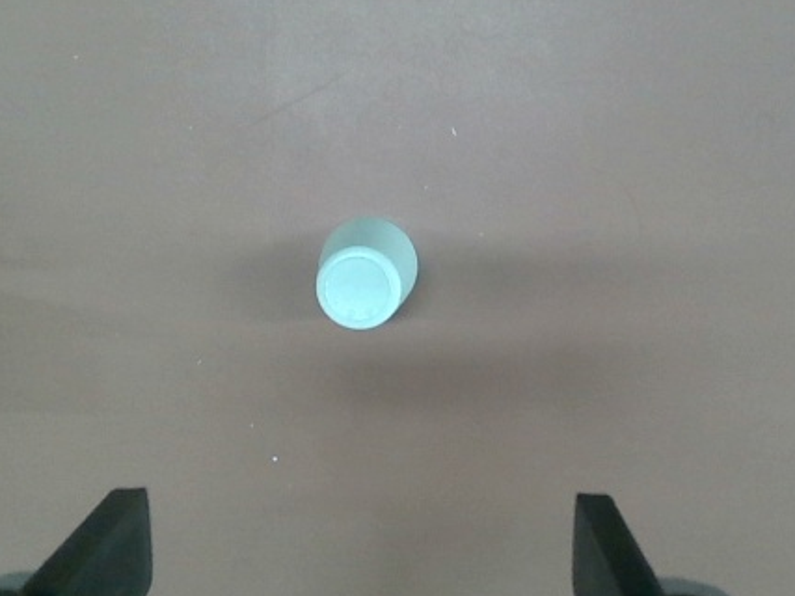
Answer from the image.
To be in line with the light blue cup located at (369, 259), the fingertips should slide 0.7 inches to the left.
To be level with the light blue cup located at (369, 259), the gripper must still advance 12.1 inches.
